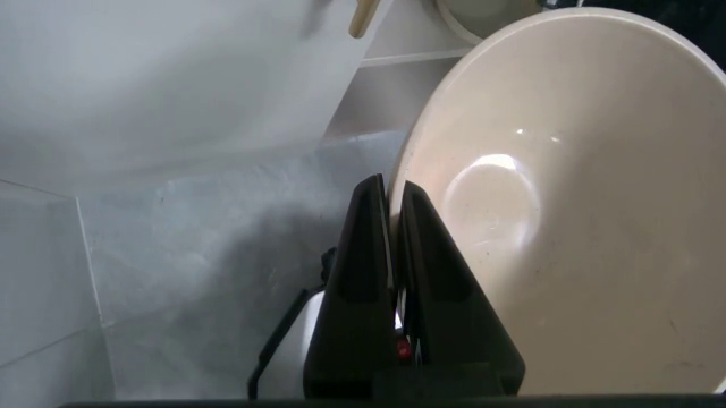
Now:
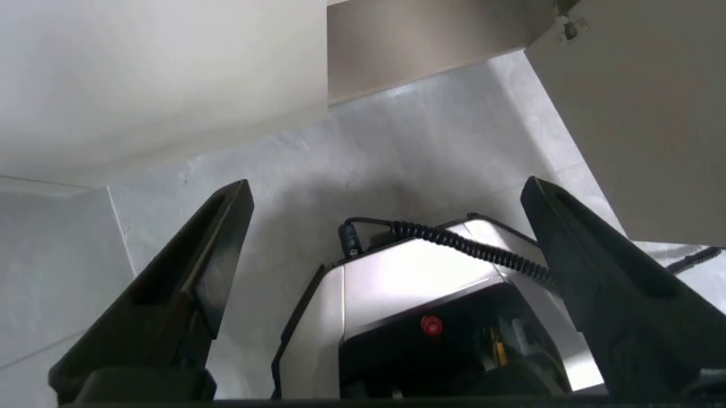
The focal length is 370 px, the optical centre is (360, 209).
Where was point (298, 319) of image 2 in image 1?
[279, 339]
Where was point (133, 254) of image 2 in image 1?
[95, 268]
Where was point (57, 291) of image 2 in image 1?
[25, 302]
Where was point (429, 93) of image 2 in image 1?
[400, 141]
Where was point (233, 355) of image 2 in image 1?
[191, 376]
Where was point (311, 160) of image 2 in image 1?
[289, 190]
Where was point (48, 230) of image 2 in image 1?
[22, 237]
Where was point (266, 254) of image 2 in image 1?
[236, 277]
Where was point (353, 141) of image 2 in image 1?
[330, 176]
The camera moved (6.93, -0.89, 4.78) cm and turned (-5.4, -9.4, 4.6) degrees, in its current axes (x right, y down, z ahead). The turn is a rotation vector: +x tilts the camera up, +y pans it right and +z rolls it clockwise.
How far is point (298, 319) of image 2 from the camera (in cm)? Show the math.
In image 1: (279, 339)
Lens distortion: small
Without the rotation = (279, 339) rotated by (5.4, 9.4, -4.6) degrees = (351, 302)
Parallax in x = 351 − 298 = 53 px
Pixels from centre = 351 − 360 = -9 px
Depth = (focal length × move right − pixels from centre × move ahead) / parallax = (370 × 6.93 − (-9) × 4.78) / 53 = (2564.1 − (-43.02)) / 53 = 2607.12 / 53 = 49.2 cm
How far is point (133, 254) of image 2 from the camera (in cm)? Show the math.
In image 1: (95, 268)
Lens distortion: small
Without the rotation = (95, 268) rotated by (5.4, 9.4, -4.6) degrees = (184, 245)
Parallax in x = 184 − 133 = 51 px
Pixels from centre = 184 − 360 = -176 px
Depth = (focal length × move right − pixels from centre × move ahead) / parallax = (370 × 6.93 − (-176) × 4.78) / 51 = (2564.1 − (-841.28)) / 51 = 3405.38 / 51 = 66.8 cm
